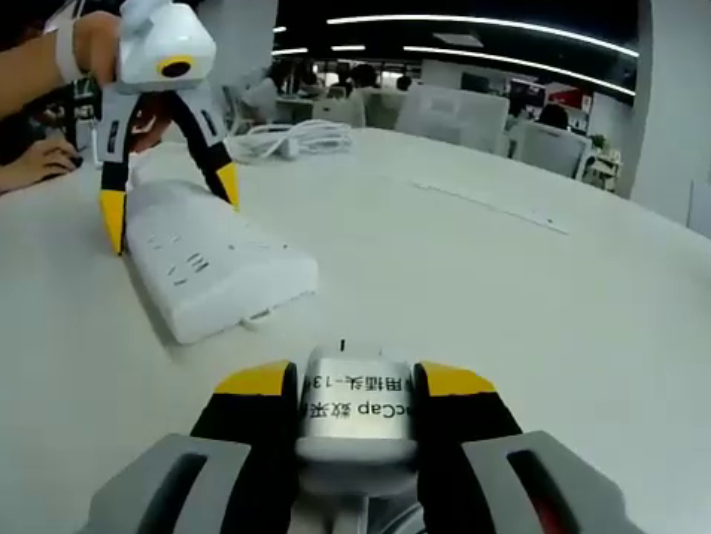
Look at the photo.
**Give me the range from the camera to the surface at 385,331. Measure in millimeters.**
~166 millimeters.

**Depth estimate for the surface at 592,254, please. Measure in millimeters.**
~280 millimeters.

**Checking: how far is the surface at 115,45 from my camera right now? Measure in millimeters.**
~140 millimeters.

